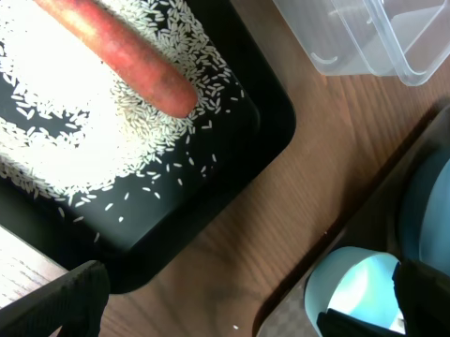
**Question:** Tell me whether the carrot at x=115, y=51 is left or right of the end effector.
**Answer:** Left

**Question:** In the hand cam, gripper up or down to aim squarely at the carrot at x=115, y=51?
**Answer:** Up

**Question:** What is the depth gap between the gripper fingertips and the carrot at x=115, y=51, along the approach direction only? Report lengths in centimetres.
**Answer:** 12.4 cm

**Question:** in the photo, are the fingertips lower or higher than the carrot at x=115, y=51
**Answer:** Lower

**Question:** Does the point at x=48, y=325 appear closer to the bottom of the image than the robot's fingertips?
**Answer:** Yes

